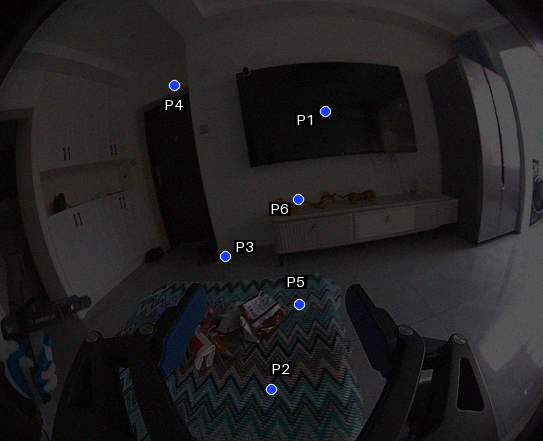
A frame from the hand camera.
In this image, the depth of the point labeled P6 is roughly 1.75 meters.
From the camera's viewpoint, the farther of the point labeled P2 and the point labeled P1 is the point labeled P1.
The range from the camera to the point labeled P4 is 1.80 meters.
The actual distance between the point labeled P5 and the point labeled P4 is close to 2.60 meters.
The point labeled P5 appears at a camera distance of 0.50 meters.
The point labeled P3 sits 2.01 meters from the camera.
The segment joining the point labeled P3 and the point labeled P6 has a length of 0.89 meters.
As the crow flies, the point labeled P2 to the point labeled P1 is 1.80 meters.
